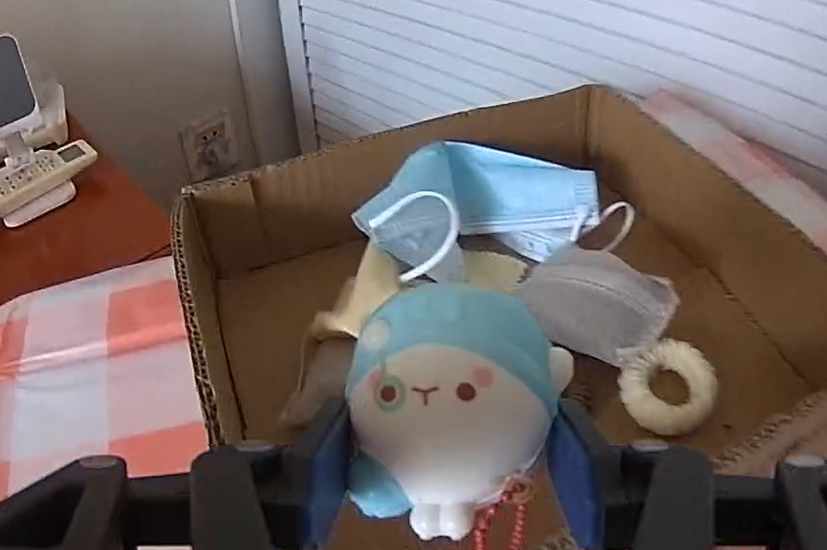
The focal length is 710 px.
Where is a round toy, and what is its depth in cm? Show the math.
Pixel: (453, 386)
Endpoints: (404, 511), (490, 290)
Apparent size = √((490 - 404)² + (511 - 290)²) = 237 px
Physical size ≈ 4.7 cm
Depth = focal length × physical size / apparent size = 710 × 4.7 / 237 = 14.1 cm
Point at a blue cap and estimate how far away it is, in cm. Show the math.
Pixel: (480, 321)
Endpoints: (359, 337), (550, 350)
Apparent size = √((550 - 359)² + (350 - 337)²) = 191 px
Physical size ≈ 3.8 cm
Depth = focal length × physical size / apparent size = 710 × 3.8 / 191 = 14.1 cm
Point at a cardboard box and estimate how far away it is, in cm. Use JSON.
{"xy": [809, 360], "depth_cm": 29.2}
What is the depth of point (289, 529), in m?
0.10
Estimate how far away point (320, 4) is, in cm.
86.8
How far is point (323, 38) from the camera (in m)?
0.90
